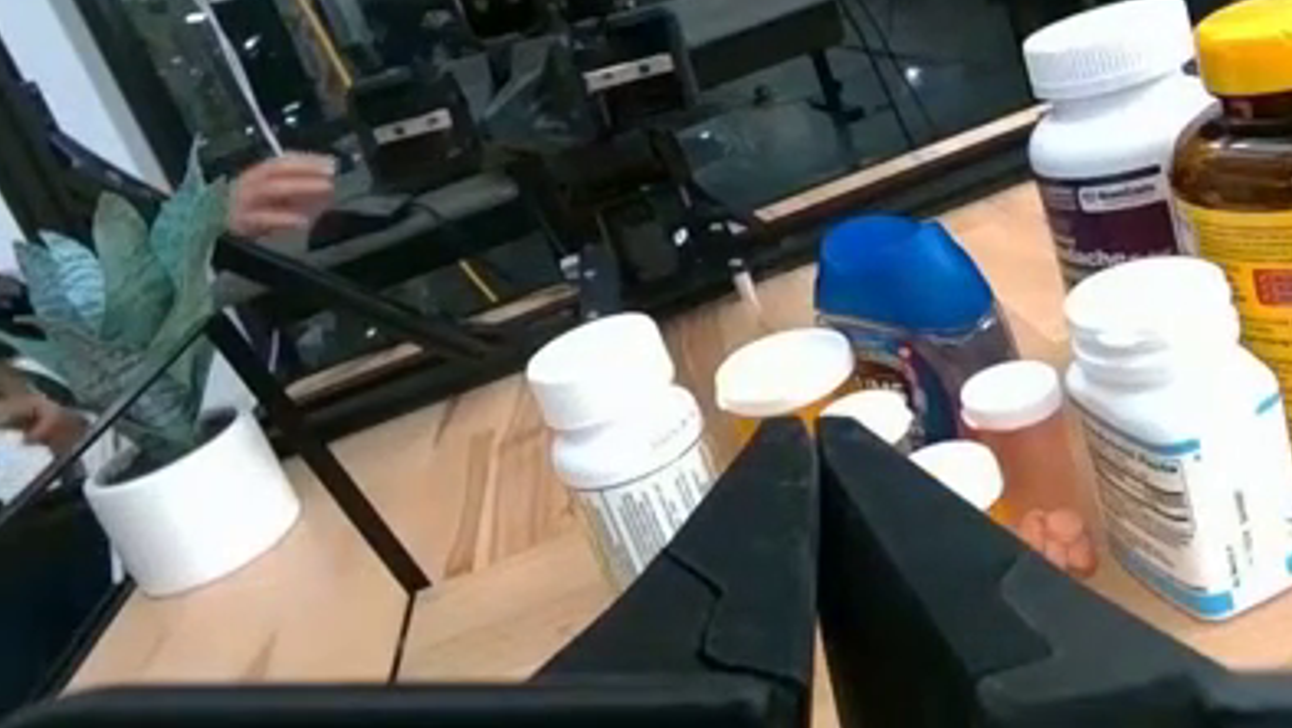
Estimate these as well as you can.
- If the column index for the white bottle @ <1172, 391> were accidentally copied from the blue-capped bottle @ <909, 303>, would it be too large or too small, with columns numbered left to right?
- too small
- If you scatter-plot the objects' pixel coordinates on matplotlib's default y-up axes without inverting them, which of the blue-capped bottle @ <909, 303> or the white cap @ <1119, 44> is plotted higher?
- the blue-capped bottle
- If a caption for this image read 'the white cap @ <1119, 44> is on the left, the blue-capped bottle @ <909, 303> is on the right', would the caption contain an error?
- yes
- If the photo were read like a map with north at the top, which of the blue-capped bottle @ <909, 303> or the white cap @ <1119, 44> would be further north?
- the white cap
